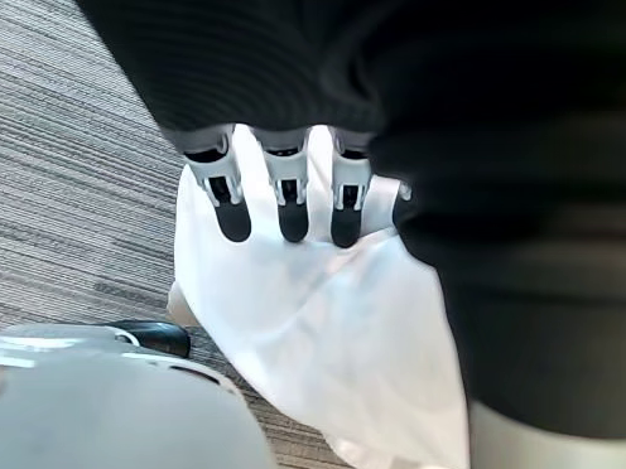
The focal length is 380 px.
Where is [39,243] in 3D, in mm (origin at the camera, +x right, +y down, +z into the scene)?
(-377, 14, 525)

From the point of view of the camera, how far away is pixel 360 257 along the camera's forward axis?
0.581ft

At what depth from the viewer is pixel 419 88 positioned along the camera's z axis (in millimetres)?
56

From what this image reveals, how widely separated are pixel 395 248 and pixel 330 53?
0.120 metres

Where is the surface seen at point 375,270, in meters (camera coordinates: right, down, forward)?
(0.028, 0.016, 0.172)

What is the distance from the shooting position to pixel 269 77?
70 millimetres

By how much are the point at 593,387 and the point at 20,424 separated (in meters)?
0.143

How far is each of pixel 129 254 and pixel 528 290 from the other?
58.1 centimetres

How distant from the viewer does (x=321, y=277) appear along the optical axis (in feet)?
0.603

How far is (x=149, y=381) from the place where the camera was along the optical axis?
150 millimetres

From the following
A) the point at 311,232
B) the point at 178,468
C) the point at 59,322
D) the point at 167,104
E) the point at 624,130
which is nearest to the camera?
the point at 624,130

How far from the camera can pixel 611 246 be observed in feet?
0.180

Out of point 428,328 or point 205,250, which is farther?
point 205,250

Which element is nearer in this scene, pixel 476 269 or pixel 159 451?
pixel 476 269

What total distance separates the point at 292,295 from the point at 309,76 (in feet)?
0.437

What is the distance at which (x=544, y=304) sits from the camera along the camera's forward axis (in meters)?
0.060

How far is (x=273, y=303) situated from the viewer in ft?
0.625

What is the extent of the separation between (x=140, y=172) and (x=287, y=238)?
1.546ft

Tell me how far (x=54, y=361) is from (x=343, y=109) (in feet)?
0.500

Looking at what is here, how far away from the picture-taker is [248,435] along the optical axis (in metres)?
0.171

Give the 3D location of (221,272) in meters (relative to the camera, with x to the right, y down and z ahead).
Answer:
(-0.048, 0.020, 0.198)

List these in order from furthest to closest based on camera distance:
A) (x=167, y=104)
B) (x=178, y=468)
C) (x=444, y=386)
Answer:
(x=444, y=386)
(x=178, y=468)
(x=167, y=104)

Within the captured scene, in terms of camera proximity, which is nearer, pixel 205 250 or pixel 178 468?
pixel 178 468
